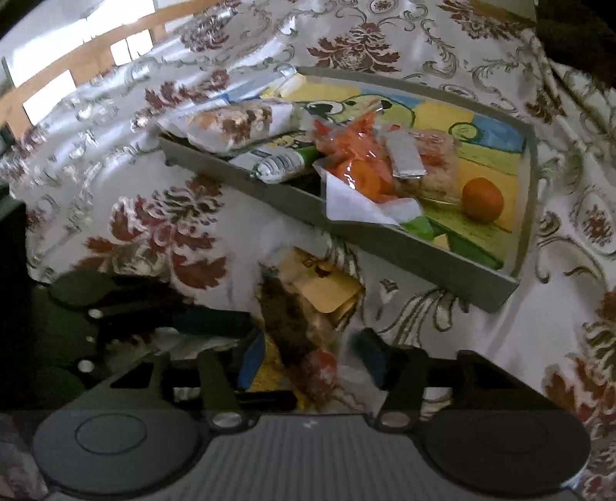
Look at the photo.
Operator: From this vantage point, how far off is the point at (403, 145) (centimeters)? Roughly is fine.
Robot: 20 cm.
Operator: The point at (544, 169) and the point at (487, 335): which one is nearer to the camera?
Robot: The point at (487, 335).
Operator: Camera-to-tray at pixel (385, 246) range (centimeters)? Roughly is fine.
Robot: 17 cm.
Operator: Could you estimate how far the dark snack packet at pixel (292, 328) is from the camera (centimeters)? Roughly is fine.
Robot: 16 cm.
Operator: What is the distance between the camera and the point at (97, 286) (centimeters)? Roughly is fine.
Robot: 14 cm.
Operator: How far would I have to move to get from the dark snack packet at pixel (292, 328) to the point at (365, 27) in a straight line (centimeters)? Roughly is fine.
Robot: 56 cm.
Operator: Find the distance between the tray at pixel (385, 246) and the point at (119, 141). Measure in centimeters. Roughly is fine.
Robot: 35 cm.
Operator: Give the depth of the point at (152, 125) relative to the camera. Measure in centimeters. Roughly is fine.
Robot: 29 cm.
